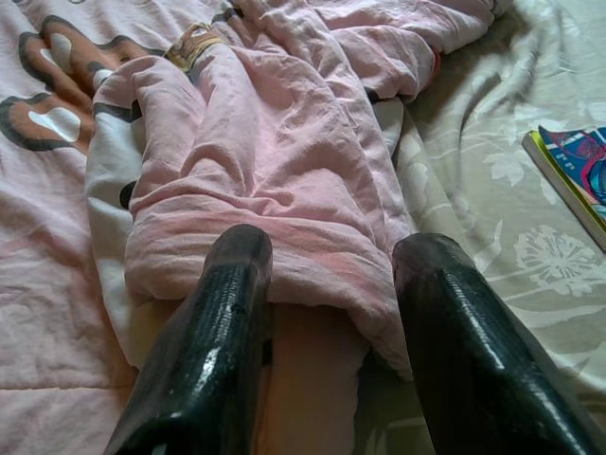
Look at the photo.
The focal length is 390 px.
dist the spot at x=475, y=204 to the spot at x=198, y=70 (inches) = 9
depth at the spot at x=198, y=70 (inches) = 10
less depth (the spot at x=600, y=206 vs the spot at x=551, y=306) = spot at x=551, y=306
the spot at x=166, y=39 vs the spot at x=365, y=113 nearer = spot at x=365, y=113
sensor-to-spot at x=475, y=204 distance (inches) = 12
the spot at x=109, y=421 observed depth (inches) = 7
